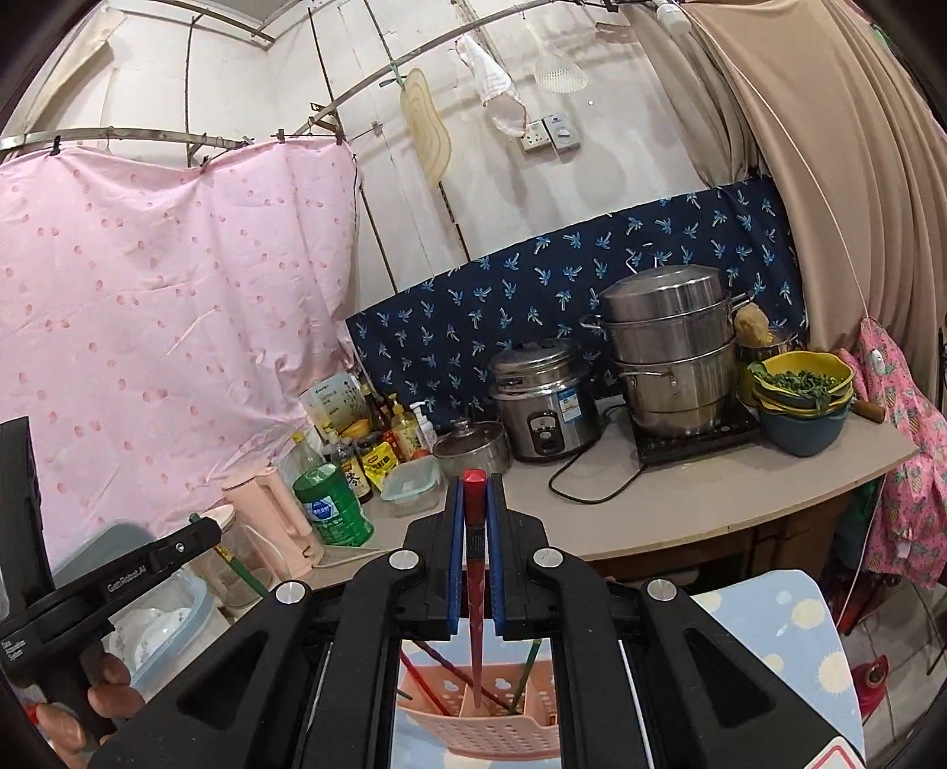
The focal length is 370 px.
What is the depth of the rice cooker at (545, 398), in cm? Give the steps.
Actual size: about 22.2 cm
Edge pixels: (499, 409), (590, 389)
Apparent size = sqrt((590 - 499)^2 + (409 - 389)^2) = 93 px
Distance = focal length * actual size / apparent size = 370 * 22.2 / 93 = 88.3 cm
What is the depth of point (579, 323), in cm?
99.4
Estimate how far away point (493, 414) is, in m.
1.210
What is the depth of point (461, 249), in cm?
111.9
